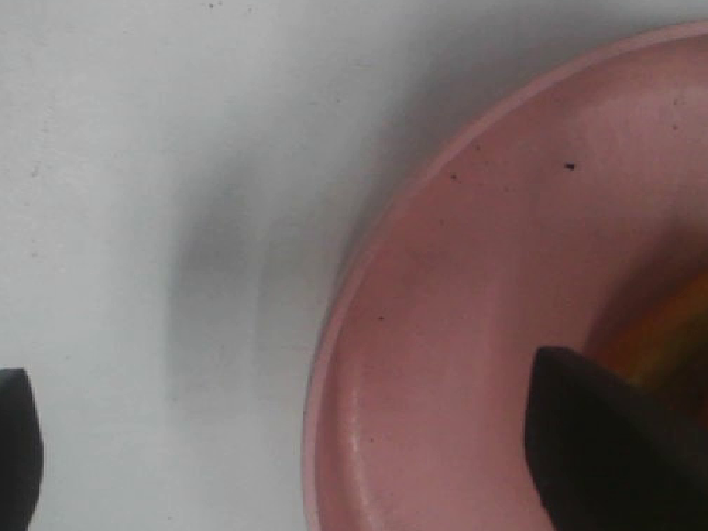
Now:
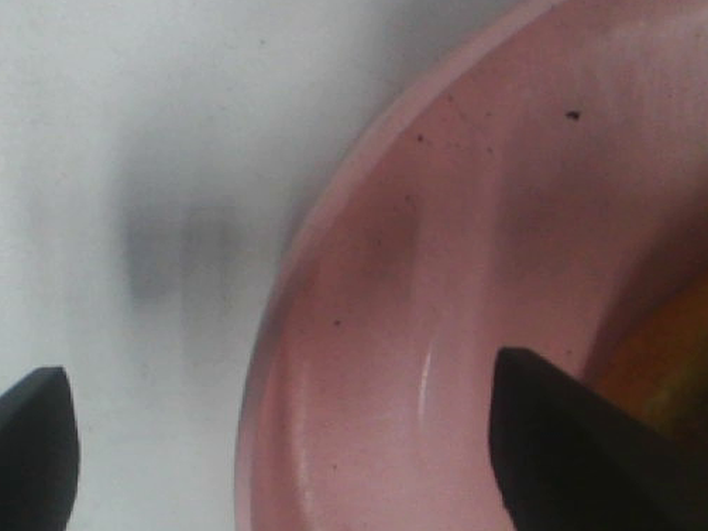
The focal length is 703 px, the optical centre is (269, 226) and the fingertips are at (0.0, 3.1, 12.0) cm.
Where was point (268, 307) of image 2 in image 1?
[328, 303]
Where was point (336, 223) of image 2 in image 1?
[383, 238]
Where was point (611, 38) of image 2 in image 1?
[597, 111]
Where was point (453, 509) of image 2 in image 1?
[464, 482]
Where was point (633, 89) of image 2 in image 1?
[616, 148]
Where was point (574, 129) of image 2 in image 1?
[571, 176]
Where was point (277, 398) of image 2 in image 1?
[332, 379]
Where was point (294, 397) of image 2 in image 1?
[344, 379]
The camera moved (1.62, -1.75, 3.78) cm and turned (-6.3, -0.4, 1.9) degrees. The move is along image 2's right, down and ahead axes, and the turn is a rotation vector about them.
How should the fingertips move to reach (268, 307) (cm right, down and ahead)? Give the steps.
Same point in image 1: (328, 303)
Lens distortion: small
Corrected for the turn = (328, 303) rotated by (6.3, 0.4, -1.9) degrees = (334, 223)
Disparity in y = 223 - 307 = -84 px
Pixels from centre = 223 - 226 = -3 px
Depth = (focal length · move down - pixels from centre · move ahead) / disparity = (703 · (-1.75) - (-3) · 3.78) / (-84) = (-1230.25 - (-11.34)) / (-84) = -1218.91 / (-84) = 14.5 cm
Right of the camera = (x - centre x) · depth / focal length = (268 - 269) · 14.5 / 703 = 0.0 cm
Down from the camera = (y - centre y) · depth / focal length = (307 - 226) · 14.5 / 703 = 1.7 cm
Offset = (right, down, depth) - fingertips = (0.0, 1.7, 14.5) - (0.0, 3.1, 12.0) = (0.0, -1.4, 2.5) cm
Would the fingertips close on that exact spot? no
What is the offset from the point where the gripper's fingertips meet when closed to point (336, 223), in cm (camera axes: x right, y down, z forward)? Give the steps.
Same point in image 1: (383, 238)
Lens distortion: small
Corrected for the turn = (383, 238) rotated by (6.3, 0.4, -1.9) degrees = (388, 157)
Disparity in y = 157 - 223 = -66 px
Pixels from centre = 157 - 226 = -69 px
Depth = (focal length · move down - pixels from centre · move ahead) / disparity = (703 · (-1.75) - (-69) · 3.78) / (-66) = (-1230.25 - (-260.82)) / (-66) = -969.43 / (-66) = 14.7 cm
Right of the camera = (x - centre x) · depth / focal length = (336 - 269) · 14.7 / 703 = 1.4 cm
Down from the camera = (y - centre y) · depth / focal length = (223 - 226) · 14.7 / 703 = -0.1 cm
Offset = (right, down, depth) - fingertips = (1.4, -0.1, 14.7) - (0.0, 3.1, 12.0) = (1.4, -3.2, 2.7) cm
Would the fingertips close on that exact spot? no
